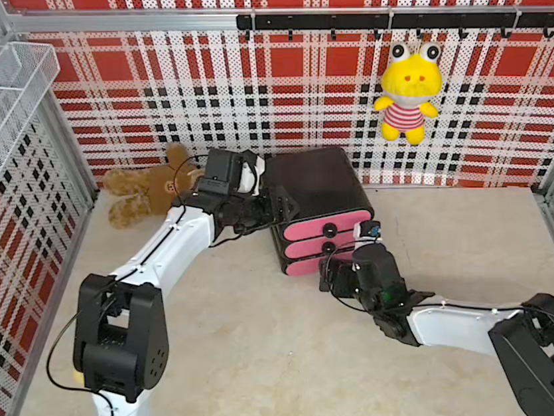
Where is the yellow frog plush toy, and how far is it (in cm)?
(410, 78), 93.7 cm
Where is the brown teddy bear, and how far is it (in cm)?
(140, 194), 114.8 cm
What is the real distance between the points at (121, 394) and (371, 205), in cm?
60.0
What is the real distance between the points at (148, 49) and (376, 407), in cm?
82.6
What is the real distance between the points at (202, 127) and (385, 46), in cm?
45.9
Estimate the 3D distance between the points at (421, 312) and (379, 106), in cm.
51.0
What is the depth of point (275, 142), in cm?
119.9
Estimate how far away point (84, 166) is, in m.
1.22
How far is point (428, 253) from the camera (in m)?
1.11
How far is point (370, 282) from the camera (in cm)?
77.4
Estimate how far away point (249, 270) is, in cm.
108.1
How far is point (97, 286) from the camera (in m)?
0.55
